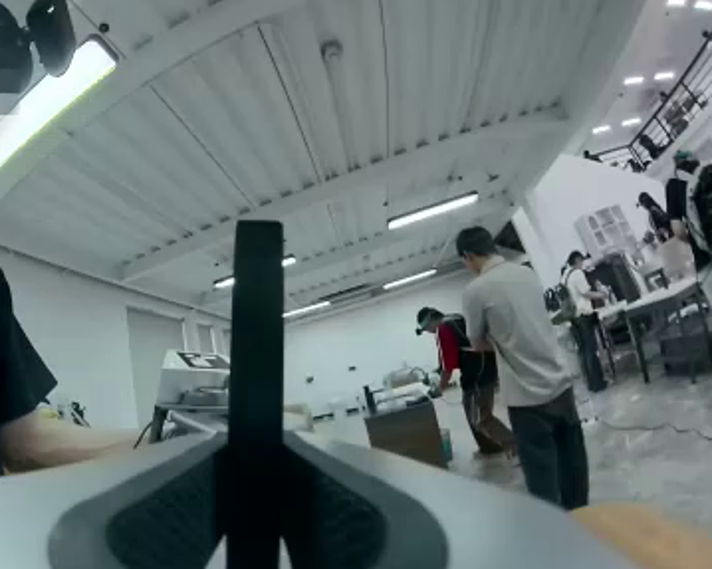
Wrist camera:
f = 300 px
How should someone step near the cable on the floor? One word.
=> Carefully
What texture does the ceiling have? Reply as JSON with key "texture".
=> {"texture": "corrugated"}
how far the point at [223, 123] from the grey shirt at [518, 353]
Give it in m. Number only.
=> 2.23
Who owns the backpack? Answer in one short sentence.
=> The photo can't show who owns it.
